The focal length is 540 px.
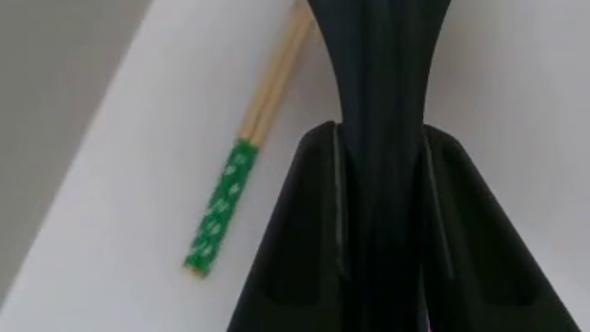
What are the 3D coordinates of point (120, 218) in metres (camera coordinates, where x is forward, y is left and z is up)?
(0.299, 0.094, -0.028)

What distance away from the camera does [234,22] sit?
293 millimetres

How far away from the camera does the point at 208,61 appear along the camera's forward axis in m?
0.29

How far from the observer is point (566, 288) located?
284mm

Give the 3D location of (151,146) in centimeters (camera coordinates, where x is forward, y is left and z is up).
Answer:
(29.7, 7.7, 1.1)

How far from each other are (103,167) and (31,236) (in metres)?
0.05

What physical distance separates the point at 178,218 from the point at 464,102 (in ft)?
0.55

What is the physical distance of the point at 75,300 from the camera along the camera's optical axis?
30.0 centimetres

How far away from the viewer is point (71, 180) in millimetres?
300

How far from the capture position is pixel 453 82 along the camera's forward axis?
277mm

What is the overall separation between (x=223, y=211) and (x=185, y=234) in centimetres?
2.7

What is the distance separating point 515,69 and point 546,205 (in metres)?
0.08

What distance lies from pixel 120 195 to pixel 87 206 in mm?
19

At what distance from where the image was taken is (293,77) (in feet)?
0.94

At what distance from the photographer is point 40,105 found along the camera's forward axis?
0.25 meters

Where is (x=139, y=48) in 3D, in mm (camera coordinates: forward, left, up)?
(297, 84, 64)

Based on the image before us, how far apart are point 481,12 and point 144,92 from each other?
0.602 ft

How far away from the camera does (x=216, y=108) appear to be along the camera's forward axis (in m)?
0.30
